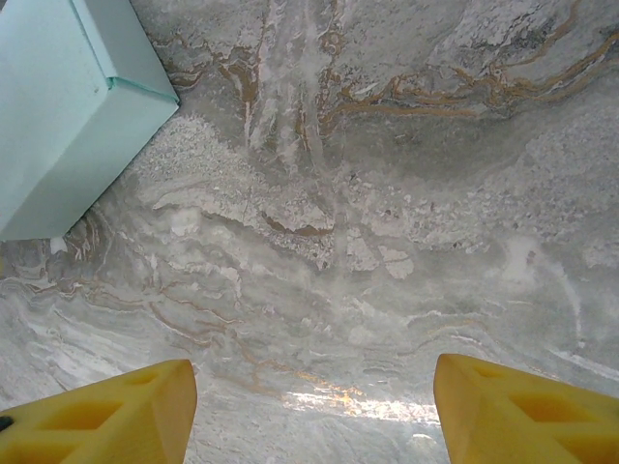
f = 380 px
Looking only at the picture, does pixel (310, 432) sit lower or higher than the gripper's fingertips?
lower
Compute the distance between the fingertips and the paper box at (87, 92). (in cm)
17.9
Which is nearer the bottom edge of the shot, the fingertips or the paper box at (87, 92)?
the fingertips
